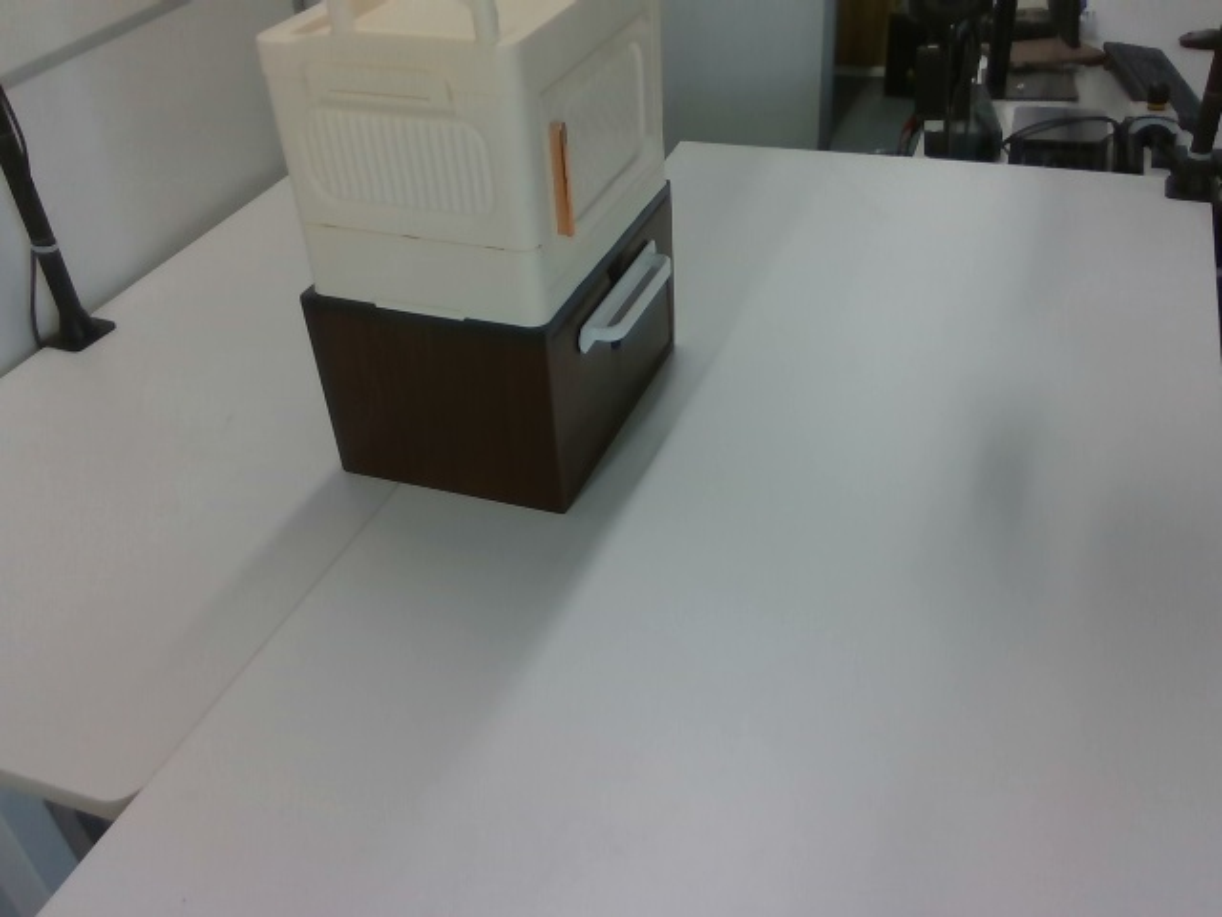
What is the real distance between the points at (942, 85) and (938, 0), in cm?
7.1
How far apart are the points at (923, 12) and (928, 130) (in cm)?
10.2
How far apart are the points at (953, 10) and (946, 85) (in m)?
0.06
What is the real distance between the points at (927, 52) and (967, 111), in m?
0.15
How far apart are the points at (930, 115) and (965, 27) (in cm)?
8.7
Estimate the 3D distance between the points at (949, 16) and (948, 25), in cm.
0.8
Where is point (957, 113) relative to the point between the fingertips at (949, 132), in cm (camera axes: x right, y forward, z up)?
1.6, 3.0, 2.7
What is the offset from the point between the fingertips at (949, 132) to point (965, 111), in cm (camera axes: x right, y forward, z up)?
2.2, 2.6, 2.8
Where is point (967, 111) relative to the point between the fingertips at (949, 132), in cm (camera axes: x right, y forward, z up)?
2.4, 2.5, 2.7
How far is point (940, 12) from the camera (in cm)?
101.3
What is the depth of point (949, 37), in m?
1.02
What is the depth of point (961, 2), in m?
1.00
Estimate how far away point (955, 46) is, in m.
1.03
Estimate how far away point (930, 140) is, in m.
1.06
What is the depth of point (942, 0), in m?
1.01
